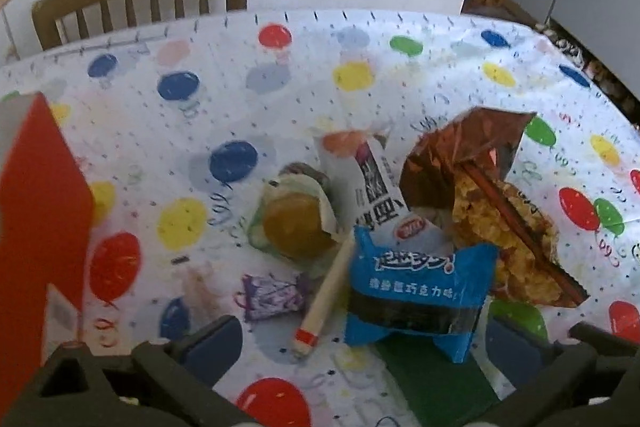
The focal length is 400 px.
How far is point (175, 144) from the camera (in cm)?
29.4
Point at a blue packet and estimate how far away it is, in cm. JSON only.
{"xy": [418, 291], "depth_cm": 19.5}
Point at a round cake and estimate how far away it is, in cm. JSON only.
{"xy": [295, 227], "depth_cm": 23.0}
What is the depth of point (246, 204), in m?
0.269
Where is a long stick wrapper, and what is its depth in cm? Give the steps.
Location: (330, 291)
Edges: (297, 354), (354, 241)
Apparent size = sqrt((354 - 297)^2 + (354 - 241)^2) = 127 px
True size: about 7.3 cm
Depth = focal length * true size / apparent size = 400 * 7.3 / 127 = 23.0 cm
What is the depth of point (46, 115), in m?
0.173
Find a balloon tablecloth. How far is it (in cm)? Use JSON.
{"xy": [428, 41], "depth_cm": 44.3}
